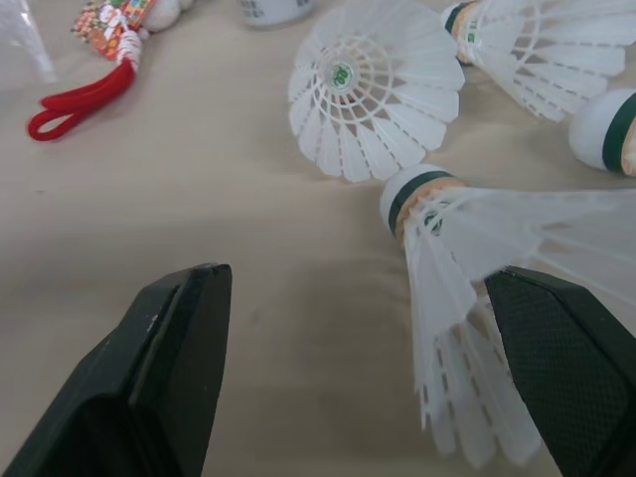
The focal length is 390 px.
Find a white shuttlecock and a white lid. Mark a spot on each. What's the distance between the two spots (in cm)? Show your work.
White shuttlecock: pixel (376, 81), depth ≈ 15.2 cm
White lid: pixel (404, 176), depth ≈ 12.8 cm
Offset in the image plane ≈ 4.1 cm
Depth offset = 15.2 − 12.8 = 2.4 cm
Straight-line distance = √(offset in the image plane² + depth offset²) = √(4.1² + 2.4²) = 4.8 cm
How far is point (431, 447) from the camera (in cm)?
8.7
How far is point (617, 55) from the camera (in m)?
0.141
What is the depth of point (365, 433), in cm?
9.2
